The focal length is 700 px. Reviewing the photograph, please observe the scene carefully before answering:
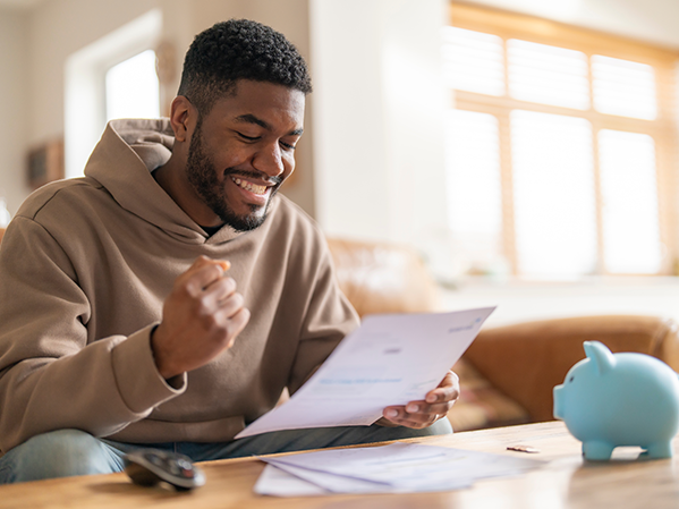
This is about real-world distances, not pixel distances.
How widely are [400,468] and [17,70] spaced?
5067 mm

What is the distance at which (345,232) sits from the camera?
266 centimetres

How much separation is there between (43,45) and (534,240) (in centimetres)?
352

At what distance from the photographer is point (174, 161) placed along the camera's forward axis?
1.21 meters

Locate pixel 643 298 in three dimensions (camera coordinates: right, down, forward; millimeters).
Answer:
(1661, 242, 3859)

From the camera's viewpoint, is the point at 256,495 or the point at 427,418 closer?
the point at 256,495

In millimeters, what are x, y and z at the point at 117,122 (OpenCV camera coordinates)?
(-399, -236, 1263)

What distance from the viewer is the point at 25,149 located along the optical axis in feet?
16.2

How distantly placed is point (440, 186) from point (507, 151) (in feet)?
2.85

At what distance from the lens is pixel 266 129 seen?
3.52 feet

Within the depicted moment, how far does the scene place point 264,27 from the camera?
3.78 feet

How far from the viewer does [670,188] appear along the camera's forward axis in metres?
4.46

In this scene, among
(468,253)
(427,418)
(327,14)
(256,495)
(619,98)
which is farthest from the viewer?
(619,98)

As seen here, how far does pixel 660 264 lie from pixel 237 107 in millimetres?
3931

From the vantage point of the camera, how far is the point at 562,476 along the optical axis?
2.15ft

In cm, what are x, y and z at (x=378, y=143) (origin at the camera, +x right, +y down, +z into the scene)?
(15, -44, 278)

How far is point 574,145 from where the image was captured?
4.07m

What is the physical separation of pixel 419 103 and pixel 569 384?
7.99 ft

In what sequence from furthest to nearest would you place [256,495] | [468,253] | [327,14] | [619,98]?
[619,98], [468,253], [327,14], [256,495]

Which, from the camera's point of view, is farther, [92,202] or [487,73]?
[487,73]

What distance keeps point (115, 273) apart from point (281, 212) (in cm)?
40

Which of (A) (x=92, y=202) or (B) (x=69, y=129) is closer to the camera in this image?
(A) (x=92, y=202)

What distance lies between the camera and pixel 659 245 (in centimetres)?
437
